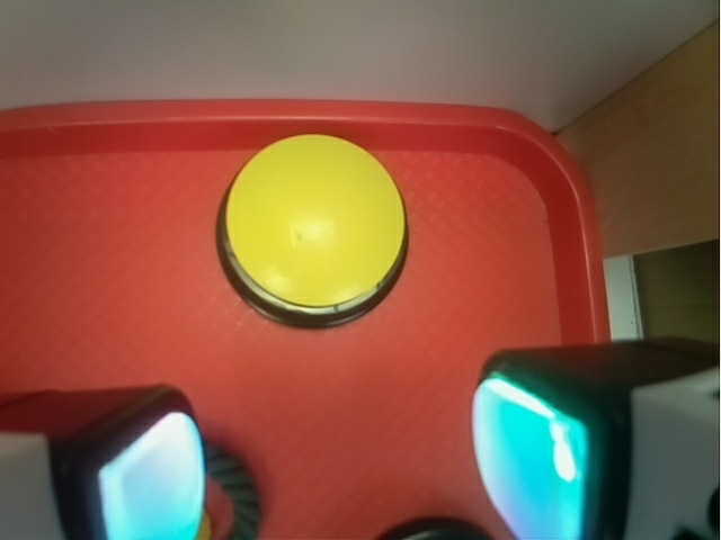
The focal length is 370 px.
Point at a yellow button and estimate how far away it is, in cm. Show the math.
Pixel: (312, 222)
Opposite edges: (312, 134), (312, 327)
Size in the image = 327 − 134 = 193 px
Real size ≈ 8.1 cm
Distance from the camera = focal length × real size / size in the image = 370 × 8.1 / 193 = 15.5 cm
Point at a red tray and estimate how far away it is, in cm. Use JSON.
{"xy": [113, 316], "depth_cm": 16.4}
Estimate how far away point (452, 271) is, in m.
0.18
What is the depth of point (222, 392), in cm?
16.5
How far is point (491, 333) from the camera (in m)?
0.18
